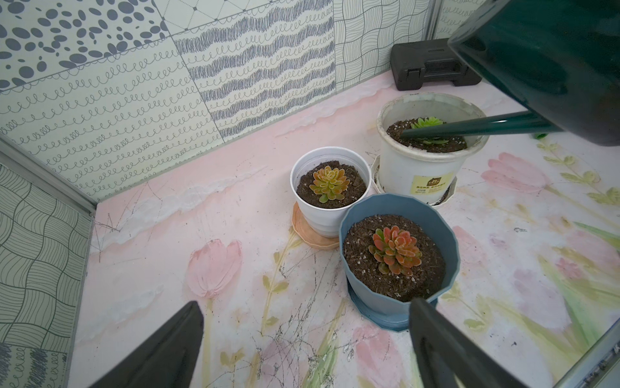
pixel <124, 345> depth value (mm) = 358
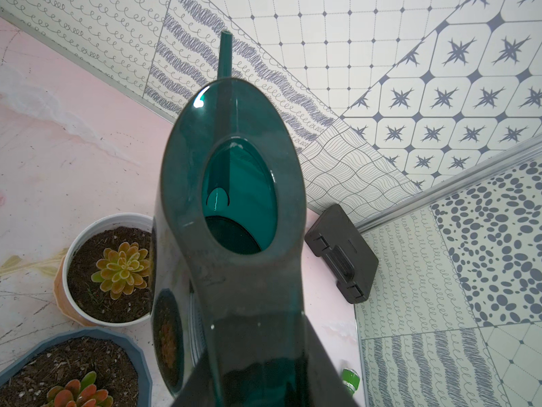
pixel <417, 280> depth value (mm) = 664
